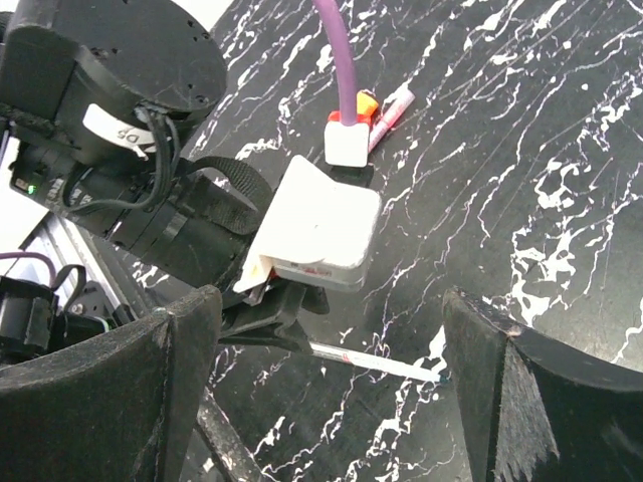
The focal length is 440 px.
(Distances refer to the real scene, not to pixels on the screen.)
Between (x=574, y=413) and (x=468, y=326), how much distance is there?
0.055m

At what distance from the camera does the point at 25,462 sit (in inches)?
2.51

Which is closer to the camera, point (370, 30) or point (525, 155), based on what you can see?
point (525, 155)

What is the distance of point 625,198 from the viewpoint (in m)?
0.291

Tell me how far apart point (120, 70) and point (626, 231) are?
0.311 metres

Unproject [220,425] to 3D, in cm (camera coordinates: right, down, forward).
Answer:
(-9.1, 16.8, 40.1)

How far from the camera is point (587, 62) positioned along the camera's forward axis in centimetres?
34.2

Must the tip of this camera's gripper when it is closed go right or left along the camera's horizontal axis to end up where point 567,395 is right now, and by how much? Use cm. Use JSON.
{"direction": "right", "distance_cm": 3.5}

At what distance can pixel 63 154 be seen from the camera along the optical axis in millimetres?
198

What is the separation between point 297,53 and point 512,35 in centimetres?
25.9

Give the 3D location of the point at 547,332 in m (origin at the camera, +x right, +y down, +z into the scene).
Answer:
(0.155, 0.063, 0.286)

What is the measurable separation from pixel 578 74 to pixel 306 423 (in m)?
0.362

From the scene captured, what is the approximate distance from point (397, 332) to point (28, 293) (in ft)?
1.161

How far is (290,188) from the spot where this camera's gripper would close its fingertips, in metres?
0.057

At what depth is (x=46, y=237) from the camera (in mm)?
694

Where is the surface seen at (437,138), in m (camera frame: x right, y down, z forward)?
(0.106, -0.094, 0.391)

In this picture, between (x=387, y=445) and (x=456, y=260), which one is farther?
(x=456, y=260)

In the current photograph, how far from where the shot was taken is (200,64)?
0.173m

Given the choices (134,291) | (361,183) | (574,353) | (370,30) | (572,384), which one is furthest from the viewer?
(134,291)

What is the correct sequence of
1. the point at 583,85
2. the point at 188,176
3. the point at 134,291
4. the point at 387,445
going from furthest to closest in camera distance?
the point at 134,291
the point at 583,85
the point at 387,445
the point at 188,176

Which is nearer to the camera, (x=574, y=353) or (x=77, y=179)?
(x=574, y=353)

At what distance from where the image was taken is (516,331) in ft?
0.317

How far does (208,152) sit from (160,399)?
490 millimetres

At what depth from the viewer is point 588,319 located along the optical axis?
0.907ft

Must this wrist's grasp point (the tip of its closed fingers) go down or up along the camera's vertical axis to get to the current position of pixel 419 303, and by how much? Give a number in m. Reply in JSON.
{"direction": "down", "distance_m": 0.031}

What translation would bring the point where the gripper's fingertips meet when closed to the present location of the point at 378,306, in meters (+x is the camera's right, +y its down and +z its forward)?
(0.045, 0.036, 0.211)

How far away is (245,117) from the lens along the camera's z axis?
1.796 ft
